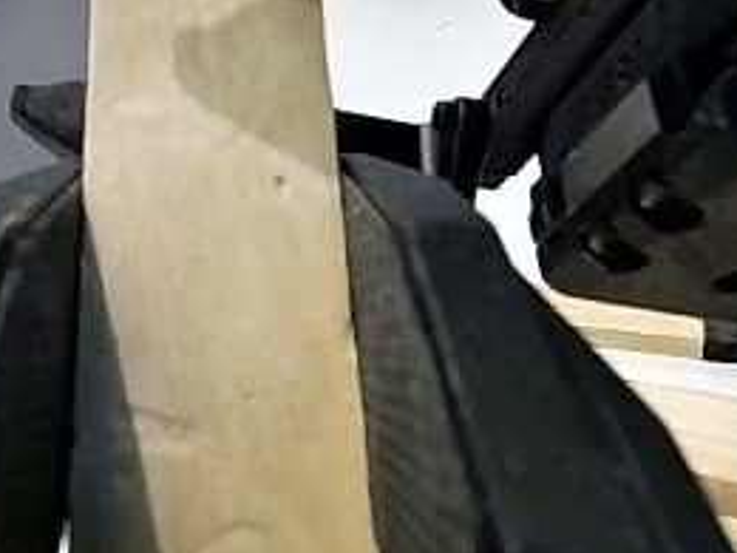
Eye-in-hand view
The distance from the camera to the short wooden crossbar @ <214, 163> is 9.1 cm.
Relative to the camera, pixel <94, 384> sits at a depth of 8.2 cm.
The scene depth at pixel <35, 378> is 7.3 cm.
Seen from the camera, of pixel <664, 49> and pixel <199, 395> the further one is pixel <664, 49>.
From the viewpoint of this photo, pixel <551, 367> is 6.6 cm away.
